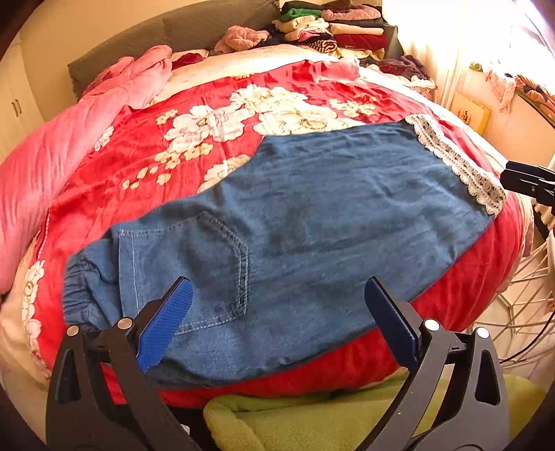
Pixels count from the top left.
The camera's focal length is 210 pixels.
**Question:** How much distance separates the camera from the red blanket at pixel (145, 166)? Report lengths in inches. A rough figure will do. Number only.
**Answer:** 11

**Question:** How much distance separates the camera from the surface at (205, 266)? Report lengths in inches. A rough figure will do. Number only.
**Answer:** 7

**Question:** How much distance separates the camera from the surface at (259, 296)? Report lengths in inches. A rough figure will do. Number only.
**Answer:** 6

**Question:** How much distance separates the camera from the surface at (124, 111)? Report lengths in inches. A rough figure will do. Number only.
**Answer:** 18

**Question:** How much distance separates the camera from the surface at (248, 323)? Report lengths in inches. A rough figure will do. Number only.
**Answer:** 6

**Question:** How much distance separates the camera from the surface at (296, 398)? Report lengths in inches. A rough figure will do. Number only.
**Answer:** 6

